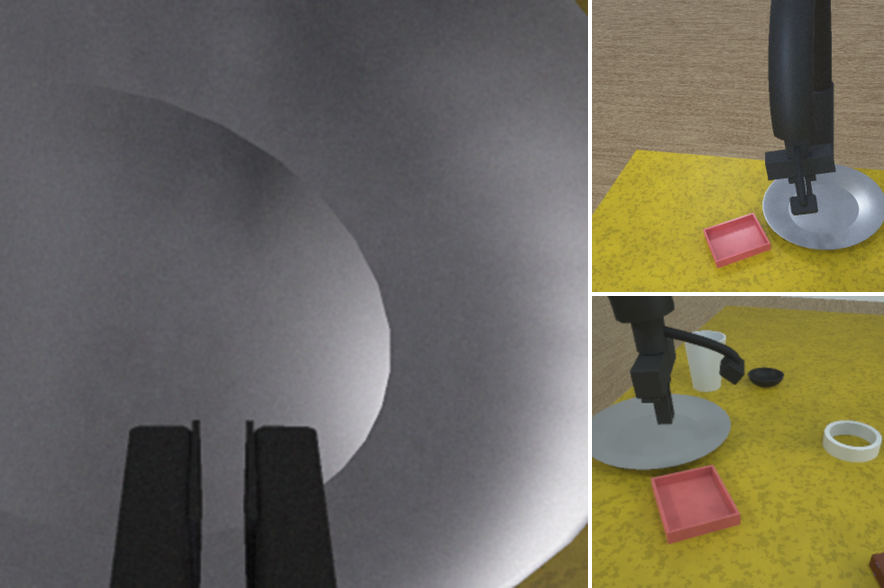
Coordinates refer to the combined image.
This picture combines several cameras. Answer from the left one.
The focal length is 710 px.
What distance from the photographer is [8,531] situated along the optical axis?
0.213m

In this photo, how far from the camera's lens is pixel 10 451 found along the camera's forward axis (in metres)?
0.193

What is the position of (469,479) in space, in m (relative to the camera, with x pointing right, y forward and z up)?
(0.043, 0.184, -0.046)

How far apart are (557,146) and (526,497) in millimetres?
94

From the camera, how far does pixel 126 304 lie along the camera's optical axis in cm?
16.1

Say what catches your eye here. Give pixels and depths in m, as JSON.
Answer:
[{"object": "plate", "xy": [167, 270], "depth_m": 0.155}]

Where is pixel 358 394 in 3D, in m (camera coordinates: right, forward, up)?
(0.016, 0.178, -0.025)

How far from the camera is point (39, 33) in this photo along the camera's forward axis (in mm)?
121

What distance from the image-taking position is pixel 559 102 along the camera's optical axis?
4.70 inches

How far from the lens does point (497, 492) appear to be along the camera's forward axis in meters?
0.183

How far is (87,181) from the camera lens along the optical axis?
0.142 meters

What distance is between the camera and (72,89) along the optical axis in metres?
0.130

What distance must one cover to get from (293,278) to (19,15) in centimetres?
7.6
